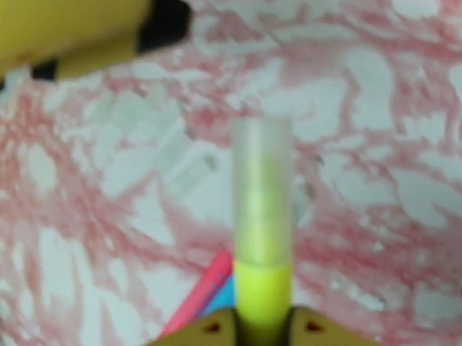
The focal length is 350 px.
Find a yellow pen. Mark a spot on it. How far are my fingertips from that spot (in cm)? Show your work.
Where the fingertips would meet: pixel (276, 330), depth ≈ 9.0 cm
Yellow pen: pixel (261, 141), depth ≈ 7.6 cm
Forward = object depth - fingertip depth = 7.6 - 9.0 = -1.4 cm
Right of the fingertips ≈ -0.4 cm
Down from the fingertips ≈ -5.2 cm
Total distance = sqrt(forward^2 + right^2 + down^2) = sqrt((-1.4)^2 + (-0.4)^2 + (-5.2)^2) = 5.4 cm
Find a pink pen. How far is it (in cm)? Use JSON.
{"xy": [219, 271], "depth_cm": 22.0}
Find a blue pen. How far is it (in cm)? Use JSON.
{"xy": [224, 295], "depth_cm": 21.2}
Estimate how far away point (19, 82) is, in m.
0.42
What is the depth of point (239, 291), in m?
0.08
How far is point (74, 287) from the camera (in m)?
0.26
